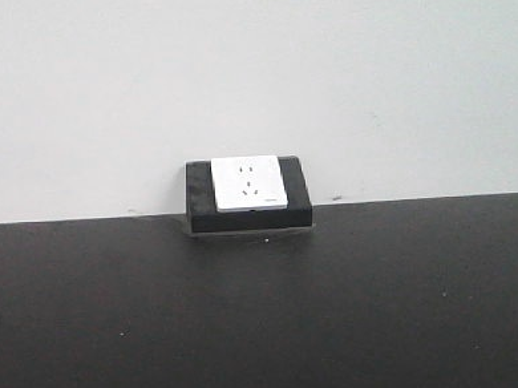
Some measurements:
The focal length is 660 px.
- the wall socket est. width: 0.083 metres
